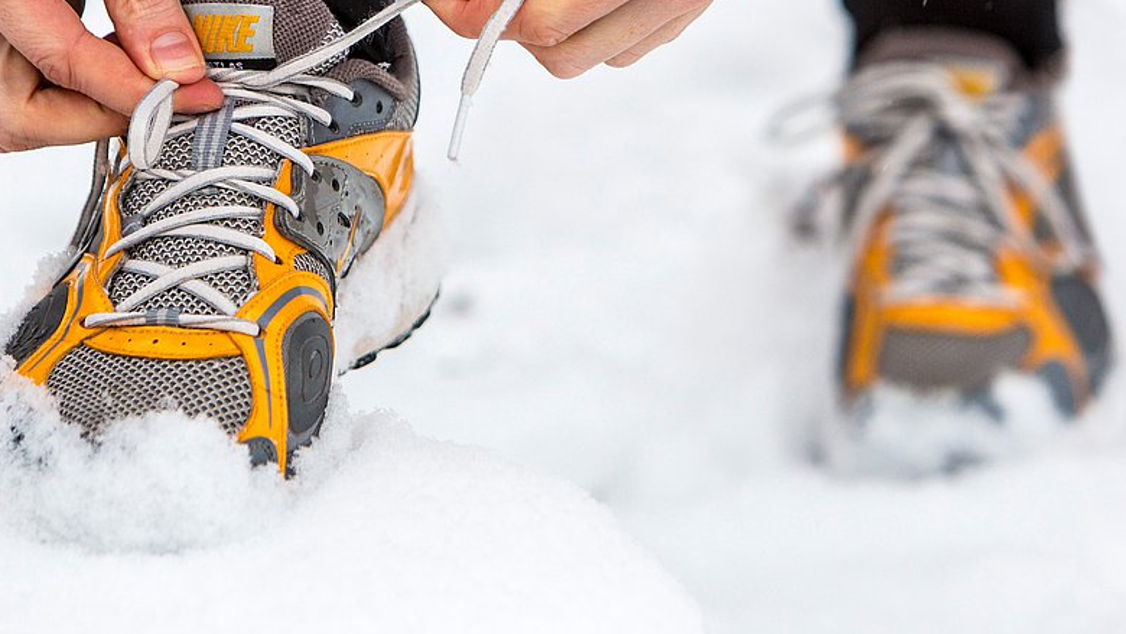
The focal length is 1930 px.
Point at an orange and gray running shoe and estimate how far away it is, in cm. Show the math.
Pixel: (246, 228)
Endpoints: (91, 433), (400, 0)
Size in pixels = √((400 - 91)² + (433 - 0)²) = 532 px
Physical size ≈ 19.4 cm
Depth = focal length · physical size / size in pixels = 1930 · 19.4 / 532 = 70.4 cm
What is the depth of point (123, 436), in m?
0.636
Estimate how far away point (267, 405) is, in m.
0.656
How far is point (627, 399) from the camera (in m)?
0.919
